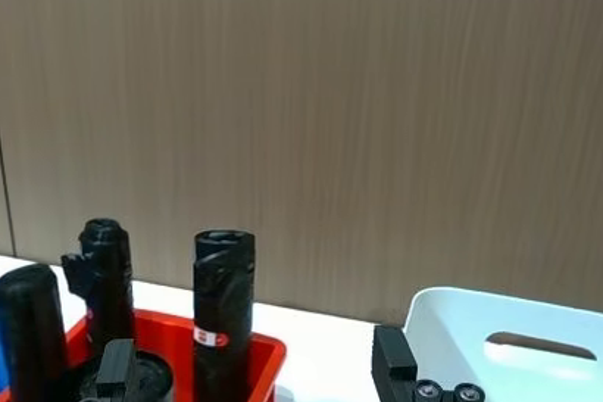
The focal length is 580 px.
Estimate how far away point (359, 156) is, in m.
0.567
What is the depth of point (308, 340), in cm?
58.6
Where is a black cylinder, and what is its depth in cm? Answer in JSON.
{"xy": [222, 279], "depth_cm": 41.5}
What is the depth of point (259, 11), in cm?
55.6
